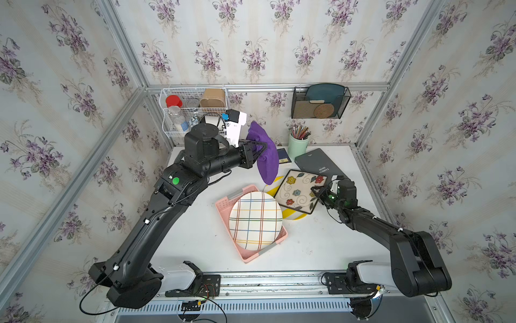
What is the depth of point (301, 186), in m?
0.946
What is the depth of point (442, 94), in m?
0.729
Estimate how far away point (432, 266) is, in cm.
43.3
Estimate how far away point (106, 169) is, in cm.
74.8
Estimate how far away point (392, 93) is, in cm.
97.5
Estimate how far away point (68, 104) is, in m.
0.599
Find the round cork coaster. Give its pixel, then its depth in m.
(322, 111), 0.996 m
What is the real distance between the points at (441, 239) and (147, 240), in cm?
97.0
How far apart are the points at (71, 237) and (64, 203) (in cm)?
13.6
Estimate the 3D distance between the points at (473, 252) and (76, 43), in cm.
142.3
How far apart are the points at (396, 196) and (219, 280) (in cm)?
89.7
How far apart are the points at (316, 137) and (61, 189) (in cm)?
117.8
